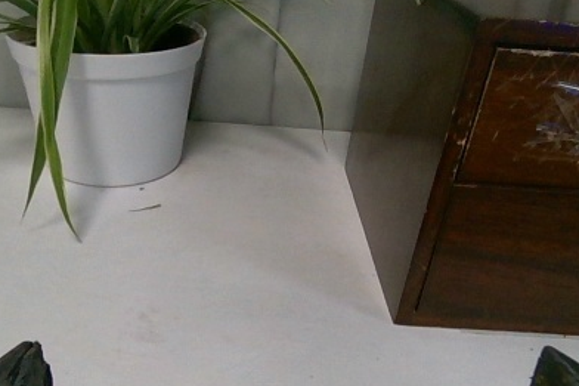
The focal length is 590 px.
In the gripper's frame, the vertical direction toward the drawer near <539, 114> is down.
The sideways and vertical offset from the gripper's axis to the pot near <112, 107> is 10.8 centimeters left and 7.5 centimeters down.
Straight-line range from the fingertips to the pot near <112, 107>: 43.9 centimeters.
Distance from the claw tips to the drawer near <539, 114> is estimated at 29.2 centimeters.
